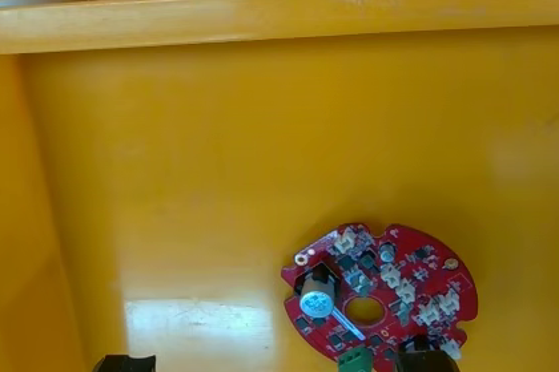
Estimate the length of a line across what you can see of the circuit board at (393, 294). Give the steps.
Physical size ≈ 9.1 cm
Opposite edges: (292, 322), (469, 273)
Apparent size = √((469 - 292)² + (322 - 273)²) = 184 px
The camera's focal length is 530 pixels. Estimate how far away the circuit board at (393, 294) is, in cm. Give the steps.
Distance from the camera = focal length · physical size / apparent size = 530 · 9.1 / 184 = 26.2 cm
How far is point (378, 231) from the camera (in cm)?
25.2
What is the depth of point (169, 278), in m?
0.27
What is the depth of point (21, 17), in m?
0.16
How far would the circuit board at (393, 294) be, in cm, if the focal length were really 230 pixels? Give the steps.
Distance from the camera = focal length · physical size / apparent size = 230 · 9.1 / 184 = 11.4 cm
